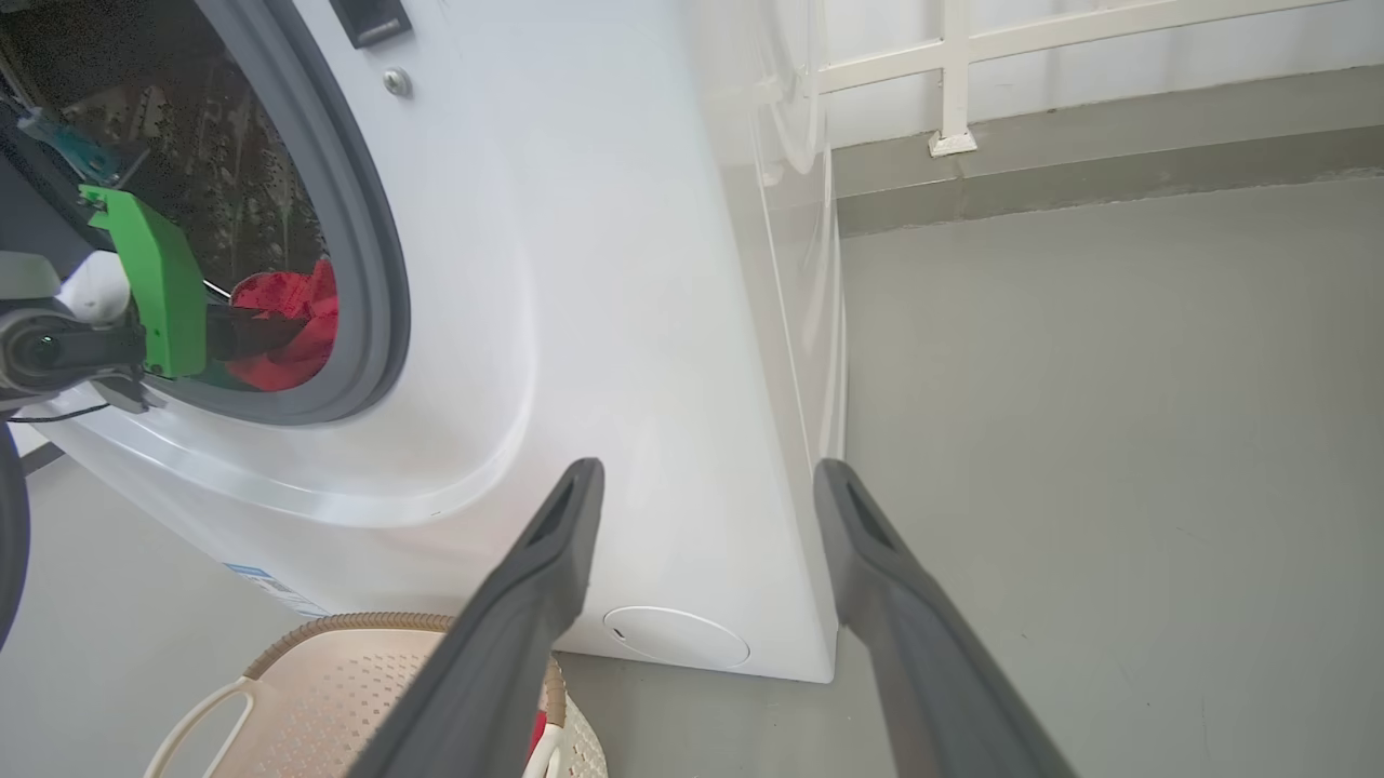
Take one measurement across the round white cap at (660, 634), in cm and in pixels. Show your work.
True size ≈ 10.1 cm
Endpoints: (604, 625), (748, 649)
Size in the image = √((748 − 604)² + (649 − 625)²) = 146 px
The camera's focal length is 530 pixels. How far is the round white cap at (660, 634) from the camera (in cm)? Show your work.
Distance = focal length × true size ÷ size in the image = 530 × 10.1 ÷ 146 = 36.7 cm
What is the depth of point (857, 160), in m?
0.896
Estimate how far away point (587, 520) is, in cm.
8.8
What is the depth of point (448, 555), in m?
0.345
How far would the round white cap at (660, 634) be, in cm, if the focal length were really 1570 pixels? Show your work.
Distance = focal length × true size ÷ size in the image = 1570 × 10.1 ÷ 146 = 108.6 cm
